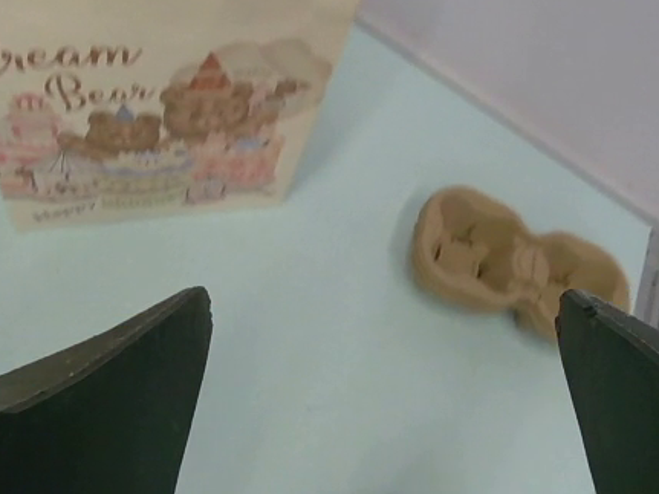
[request] Is the spot at pixel x=100, y=435 more than 5.2 cm from where the picture was taken?
[reply] Yes.
[request] Is the spot at pixel x=488, y=271 more than 30 cm from where the picture was taken?
[reply] Yes.
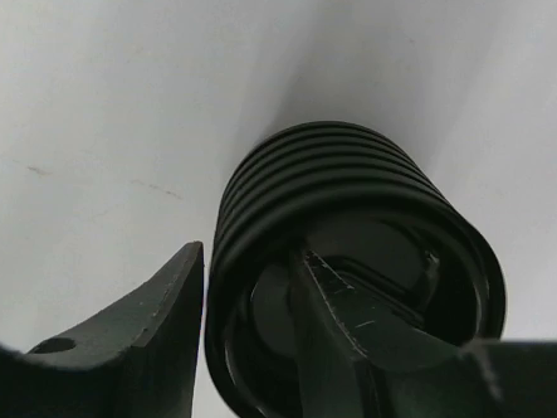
[request] Is the spot at pixel x=240, y=107 more than 30 cm from where the picture was taken?
[reply] No.
[request] Is the spot at pixel x=381, y=100 more than 10 cm from where the picture was taken?
[reply] Yes.
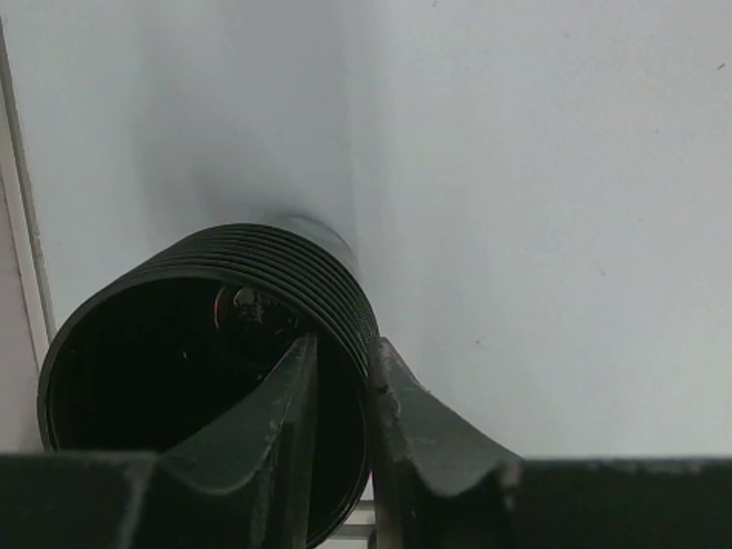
[request] Is the spot at pixel x=660, y=226 more than 60 cm from where the picture was taken?
[reply] No.
[request] Is the spot at pixel x=437, y=408 more than 22 cm from where the picture was taken?
[reply] No.
